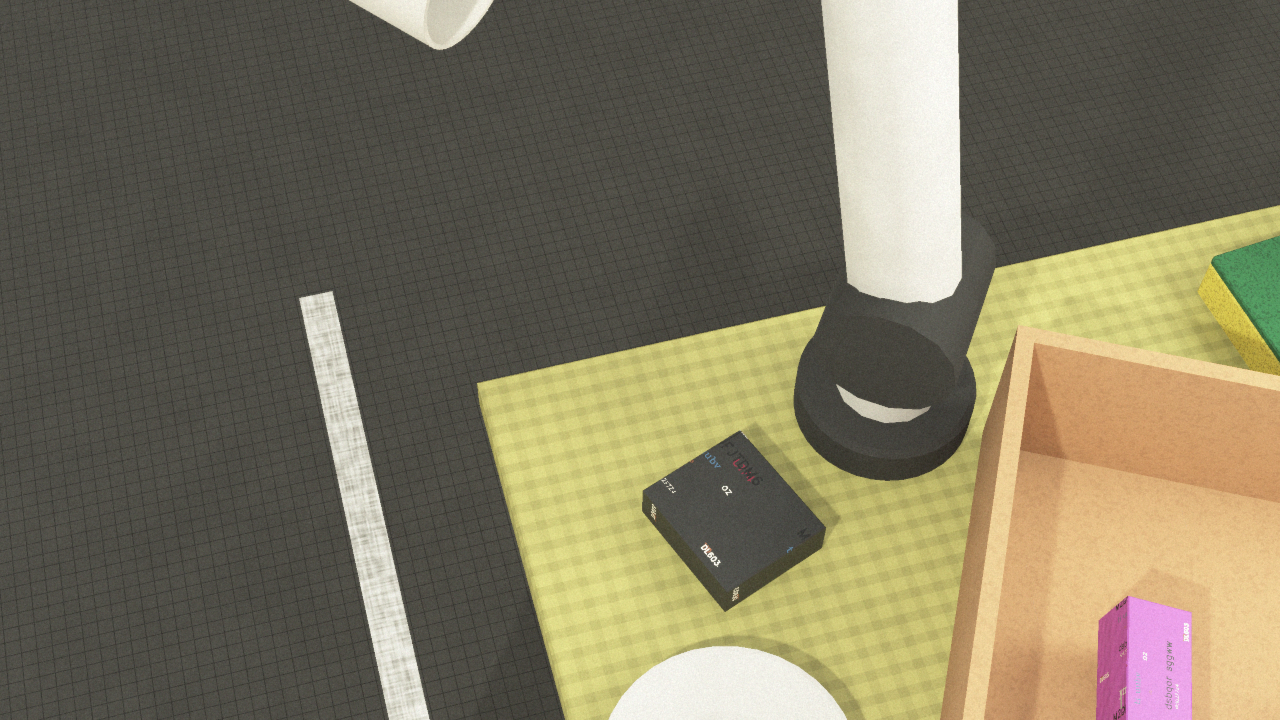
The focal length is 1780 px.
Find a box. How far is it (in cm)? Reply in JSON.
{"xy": [733, 520], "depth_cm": 108.7}
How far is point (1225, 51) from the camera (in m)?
2.455
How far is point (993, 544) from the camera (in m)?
0.976
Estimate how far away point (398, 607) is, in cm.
95.4
